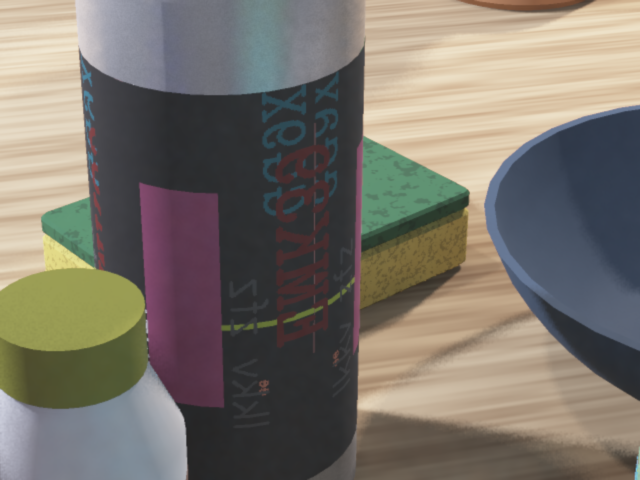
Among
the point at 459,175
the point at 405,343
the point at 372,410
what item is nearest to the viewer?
the point at 372,410

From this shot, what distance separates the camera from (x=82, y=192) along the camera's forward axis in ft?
1.82

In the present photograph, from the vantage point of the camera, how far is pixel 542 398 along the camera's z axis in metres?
0.45

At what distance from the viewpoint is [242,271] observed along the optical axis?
1.167ft

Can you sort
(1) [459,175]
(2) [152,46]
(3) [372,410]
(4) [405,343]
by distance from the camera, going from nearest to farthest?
(2) [152,46]
(3) [372,410]
(4) [405,343]
(1) [459,175]

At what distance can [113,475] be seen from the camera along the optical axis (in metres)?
0.30

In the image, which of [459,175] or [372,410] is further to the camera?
[459,175]

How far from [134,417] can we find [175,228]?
2.29 inches

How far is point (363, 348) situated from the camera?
0.47 metres

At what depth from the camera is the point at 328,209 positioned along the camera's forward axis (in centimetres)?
36.0

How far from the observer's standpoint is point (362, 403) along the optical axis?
0.45 metres

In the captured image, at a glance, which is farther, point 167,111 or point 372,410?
point 372,410

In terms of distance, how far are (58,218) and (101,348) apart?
192 millimetres

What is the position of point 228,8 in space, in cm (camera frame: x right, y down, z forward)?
(-1.9, -4.7, 32.5)

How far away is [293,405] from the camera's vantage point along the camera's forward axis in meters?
0.38

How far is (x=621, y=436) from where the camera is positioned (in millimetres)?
434

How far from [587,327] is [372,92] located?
249 millimetres

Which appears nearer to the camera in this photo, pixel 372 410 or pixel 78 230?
pixel 372 410

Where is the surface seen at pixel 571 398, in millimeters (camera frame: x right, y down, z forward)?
(71, 45, 449)

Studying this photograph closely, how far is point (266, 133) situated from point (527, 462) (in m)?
0.13

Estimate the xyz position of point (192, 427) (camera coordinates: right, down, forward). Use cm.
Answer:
(-3.0, 4.4, 37.8)

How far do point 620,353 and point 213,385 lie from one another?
0.336 ft

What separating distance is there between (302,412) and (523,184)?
13.1 centimetres
